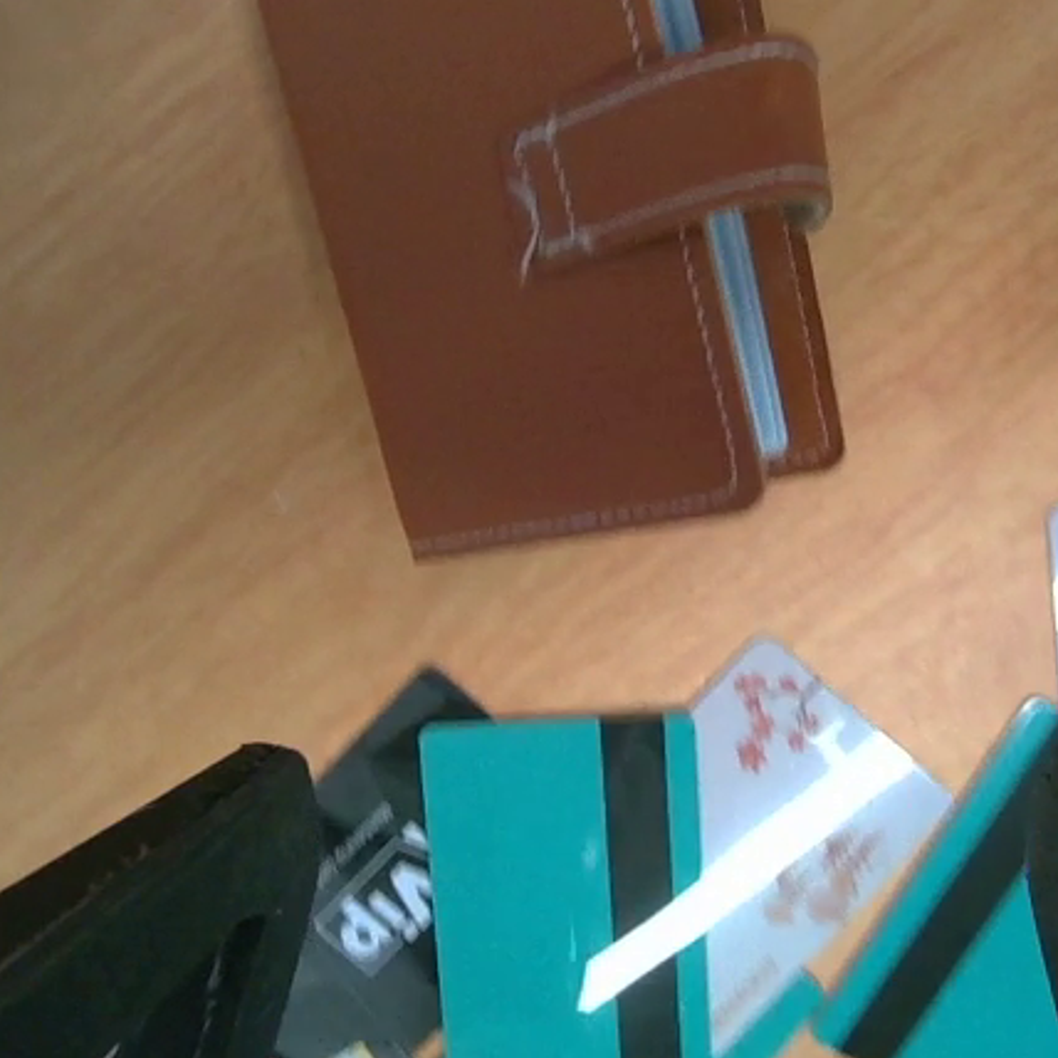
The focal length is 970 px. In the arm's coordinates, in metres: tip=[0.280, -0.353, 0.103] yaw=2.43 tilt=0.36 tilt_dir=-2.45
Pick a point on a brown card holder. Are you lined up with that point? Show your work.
Brown card holder: pixel (517, 169)
Going straight down, the gripper lands at: (647, 589)
Offset right in the picture ≈ -0.021 m
Offset up in the picture ≈ 0.072 m
Picture right, in the arm's axes = (cos(yaw), sin(yaw)) = (cos(2.43), sin(2.43)) = (-0.757, 0.653)
Picture up, in the arm's axes = (-sin(yaw), cos(yaw)) = (-0.653, -0.757)
Move = offset right × picture right + offset up × picture up = -0.021 × (-0.757, 0.653) + 0.072 × (-0.653, -0.757) = (-0.031, -0.068) m
Target = tip + move = (0.280, -0.353) + (-0.031, -0.068) = (0.249, -0.421) m
Length of the move = √((-0.031)² + (-0.068)²) = 0.075 m
Lined up (within 0.02 m)? 0.075 ≥ 0.02, so no
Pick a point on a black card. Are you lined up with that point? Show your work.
Black card: pixel (364, 987)
Going straight down, the gripper lands at: (647, 589)
Offset right in the picture ≈ -0.057 m
Offset up in the picture ≈ -0.084 m
Picture right, in the arm's axes = (cos(yaw), sin(yaw)) = (cos(2.43), sin(2.43)) = (-0.757, 0.653)
Picture up, in the arm's axes = (-sin(yaw), cos(yaw)) = (-0.653, -0.757)
Move = offset right × picture right + offset up × picture up = -0.057 × (-0.757, 0.653) + (-0.084) × (-0.653, -0.757) = (0.098, 0.026) m
Target = tip + move = (0.280, -0.353) + (0.098, 0.026) = (0.378, -0.327) m
Length of the move = √(0.098² + 0.026²) = 0.101 m
Lined up (within 0.02 m)? 0.101 ≥ 0.02, so no
